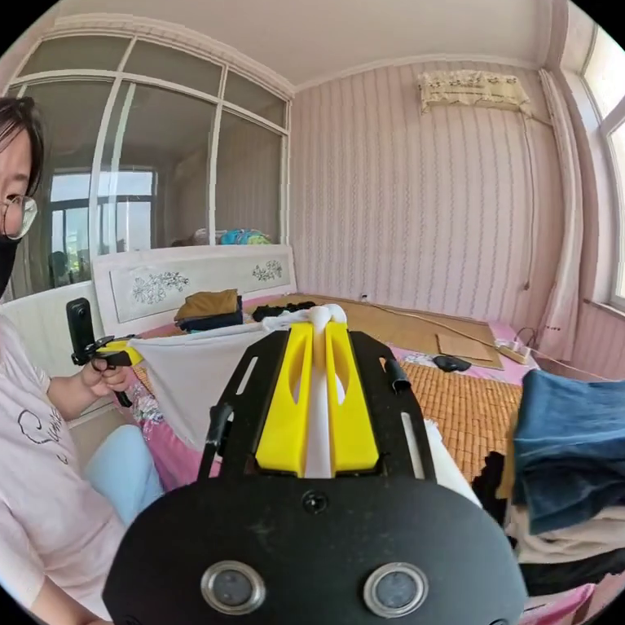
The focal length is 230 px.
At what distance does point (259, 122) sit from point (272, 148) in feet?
1.02

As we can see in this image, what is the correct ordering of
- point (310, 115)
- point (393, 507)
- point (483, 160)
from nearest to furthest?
point (393, 507) → point (483, 160) → point (310, 115)

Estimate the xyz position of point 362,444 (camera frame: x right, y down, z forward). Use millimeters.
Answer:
(15, 39, 60)

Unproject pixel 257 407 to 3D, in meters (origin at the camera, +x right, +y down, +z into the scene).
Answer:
(-0.019, 0.032, 0.071)

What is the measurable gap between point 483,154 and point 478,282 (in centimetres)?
98.7

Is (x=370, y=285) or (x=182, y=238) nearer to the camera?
(x=182, y=238)

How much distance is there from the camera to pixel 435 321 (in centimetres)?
148.9

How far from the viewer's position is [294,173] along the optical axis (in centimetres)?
206.8

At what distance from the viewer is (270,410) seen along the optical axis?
0.231 feet

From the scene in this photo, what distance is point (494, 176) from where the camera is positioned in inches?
45.86

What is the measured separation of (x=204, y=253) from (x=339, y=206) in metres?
1.20

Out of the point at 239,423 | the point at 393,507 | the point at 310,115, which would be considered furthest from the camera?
the point at 310,115

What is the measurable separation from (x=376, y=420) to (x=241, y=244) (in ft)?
6.99

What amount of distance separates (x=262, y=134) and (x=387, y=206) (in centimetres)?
138.9

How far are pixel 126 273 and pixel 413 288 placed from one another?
2020 mm

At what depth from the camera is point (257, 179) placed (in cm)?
193.5

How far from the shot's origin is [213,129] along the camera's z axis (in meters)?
1.34

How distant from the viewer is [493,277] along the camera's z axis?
1.34 m

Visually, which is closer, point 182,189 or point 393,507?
point 393,507

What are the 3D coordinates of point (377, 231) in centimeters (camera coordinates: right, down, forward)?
(53.3, -67.4, 177.2)

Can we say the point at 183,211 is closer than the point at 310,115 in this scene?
Yes

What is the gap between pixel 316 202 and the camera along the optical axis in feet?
6.61

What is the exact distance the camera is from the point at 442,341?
1.14 metres
